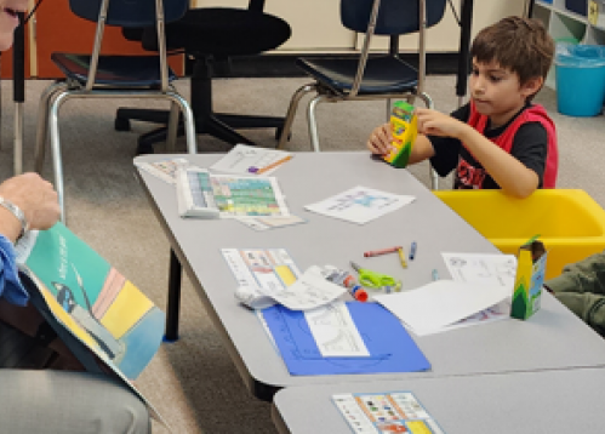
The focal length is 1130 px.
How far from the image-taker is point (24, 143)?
4.06 m

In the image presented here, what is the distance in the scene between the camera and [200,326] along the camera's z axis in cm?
284

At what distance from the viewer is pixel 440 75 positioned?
5.31m

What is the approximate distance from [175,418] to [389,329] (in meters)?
0.76

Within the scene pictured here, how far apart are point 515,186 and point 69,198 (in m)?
1.58

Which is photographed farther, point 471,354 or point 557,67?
point 557,67

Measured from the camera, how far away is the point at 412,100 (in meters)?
3.60

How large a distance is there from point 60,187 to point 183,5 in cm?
64

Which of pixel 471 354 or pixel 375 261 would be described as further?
pixel 375 261

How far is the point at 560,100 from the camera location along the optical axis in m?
4.89

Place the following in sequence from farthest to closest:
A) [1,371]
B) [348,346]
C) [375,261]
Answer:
[375,261] > [348,346] > [1,371]

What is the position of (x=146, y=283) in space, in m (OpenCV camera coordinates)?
(-0.42, 0.18, 3.03)

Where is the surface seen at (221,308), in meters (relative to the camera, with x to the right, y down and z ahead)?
(-0.13, 0.15, 1.86)

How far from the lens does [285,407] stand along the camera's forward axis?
1586 millimetres

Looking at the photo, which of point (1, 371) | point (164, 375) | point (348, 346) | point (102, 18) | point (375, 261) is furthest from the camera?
point (102, 18)

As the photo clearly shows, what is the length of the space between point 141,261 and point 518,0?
2.99m

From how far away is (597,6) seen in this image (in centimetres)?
489

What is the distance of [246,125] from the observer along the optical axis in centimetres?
422

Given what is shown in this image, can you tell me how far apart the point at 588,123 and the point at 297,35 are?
1347 millimetres

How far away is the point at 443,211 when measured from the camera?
2356 millimetres

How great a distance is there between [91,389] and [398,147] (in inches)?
51.0

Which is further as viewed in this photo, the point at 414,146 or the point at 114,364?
the point at 414,146

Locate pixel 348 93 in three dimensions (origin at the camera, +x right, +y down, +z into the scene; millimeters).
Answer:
(141, -380, 3500)
